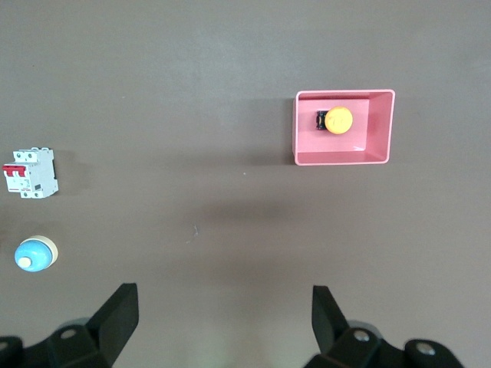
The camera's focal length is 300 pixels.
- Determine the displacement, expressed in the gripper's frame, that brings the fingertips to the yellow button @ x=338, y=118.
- 14.3 cm to the right; 12.4 cm up; 27.1 cm forward.
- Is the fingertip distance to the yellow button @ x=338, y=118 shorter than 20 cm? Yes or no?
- No.
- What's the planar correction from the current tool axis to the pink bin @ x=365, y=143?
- 21.8 cm to the right; 9.0 cm up.
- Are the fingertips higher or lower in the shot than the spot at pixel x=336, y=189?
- Lower.
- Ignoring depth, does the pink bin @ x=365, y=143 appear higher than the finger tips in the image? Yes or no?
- Yes.
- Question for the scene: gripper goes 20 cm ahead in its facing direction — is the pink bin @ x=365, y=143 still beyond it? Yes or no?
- Yes.
